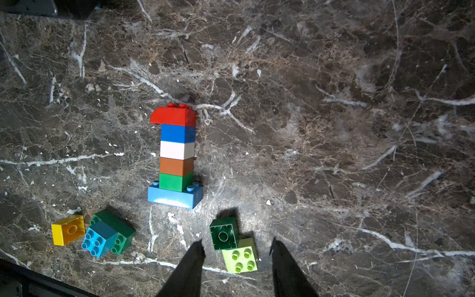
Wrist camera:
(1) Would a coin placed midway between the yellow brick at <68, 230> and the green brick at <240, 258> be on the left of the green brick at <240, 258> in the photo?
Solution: yes
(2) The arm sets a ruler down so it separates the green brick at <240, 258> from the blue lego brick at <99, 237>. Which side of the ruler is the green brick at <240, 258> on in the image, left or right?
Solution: right
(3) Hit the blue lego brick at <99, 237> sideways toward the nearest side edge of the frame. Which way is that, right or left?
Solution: left
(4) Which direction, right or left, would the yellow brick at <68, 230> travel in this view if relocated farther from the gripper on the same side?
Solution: left
